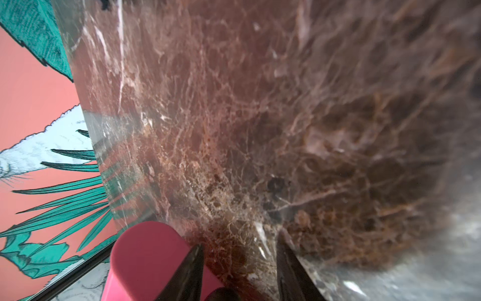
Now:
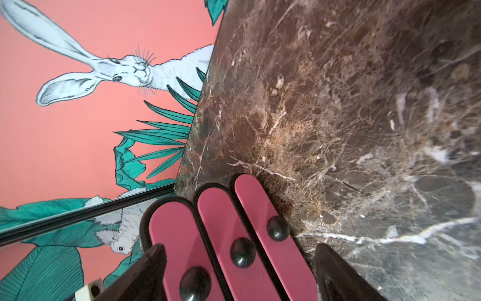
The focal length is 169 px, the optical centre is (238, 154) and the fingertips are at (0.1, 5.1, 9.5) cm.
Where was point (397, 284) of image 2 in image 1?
out of view
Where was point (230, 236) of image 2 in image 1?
out of view
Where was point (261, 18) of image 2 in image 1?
[104, 90]
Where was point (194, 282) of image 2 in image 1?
out of view
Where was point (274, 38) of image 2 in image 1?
[125, 118]
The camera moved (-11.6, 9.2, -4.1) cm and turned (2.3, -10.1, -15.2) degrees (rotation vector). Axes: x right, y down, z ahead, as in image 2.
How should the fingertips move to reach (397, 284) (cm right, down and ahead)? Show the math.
In image 1: out of view, so can't triangulate
Depth by eye ≈ 16.2 cm
Right of the camera ≈ 15.4 cm
Down from the camera ≈ 11.7 cm
Offset = (right, down, depth) - fingertips = (15.4, 11.7, 16.2) - (0.1, 5.1, 9.5) = (15.3, 6.6, 6.7) cm
If I closed now, would that point be between the fingertips? no
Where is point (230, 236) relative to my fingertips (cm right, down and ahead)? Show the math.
In image 1: out of view, so can't triangulate
Depth by eye ≈ 21.6 cm
Right of the camera ≈ -1.0 cm
Down from the camera ≈ 9.8 cm
Offset = (right, down, depth) - fingertips = (-1.0, 9.8, 21.6) - (0.1, 5.1, 9.5) = (-1.1, 4.7, 12.1) cm
If I closed now, would that point be between the fingertips? no
